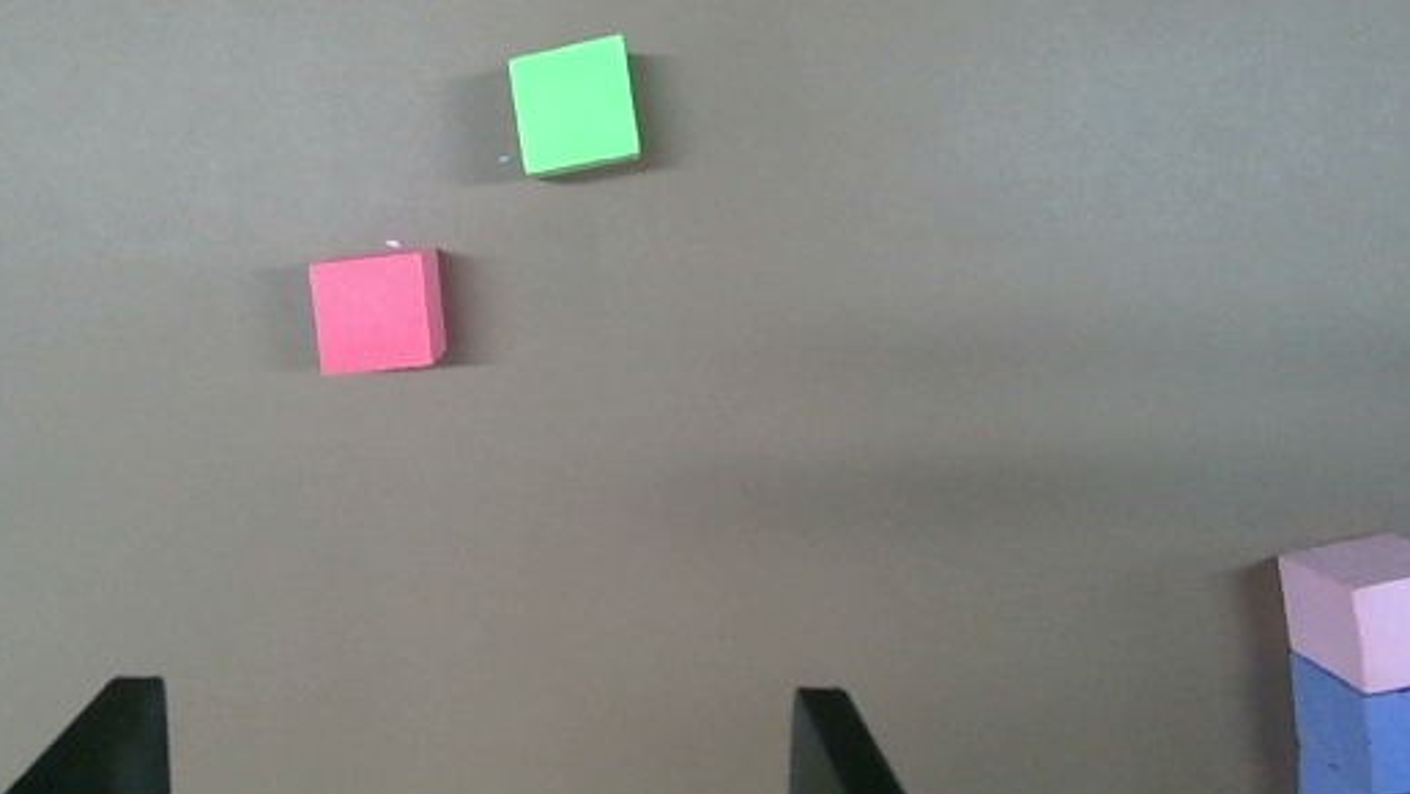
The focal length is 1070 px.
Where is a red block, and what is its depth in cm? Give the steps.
Location: (379, 316)
Edge pixels: (375, 254), (384, 372)
Apparent size = √((384 − 375)² + (372 − 254)²) = 118 px
Actual size ≈ 6.2 cm
Depth = focal length × actual size ÷ apparent size = 1070 × 6.2 ÷ 118 = 56.2 cm
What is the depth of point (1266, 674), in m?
0.62
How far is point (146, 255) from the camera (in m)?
0.62
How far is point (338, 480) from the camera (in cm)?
63.0
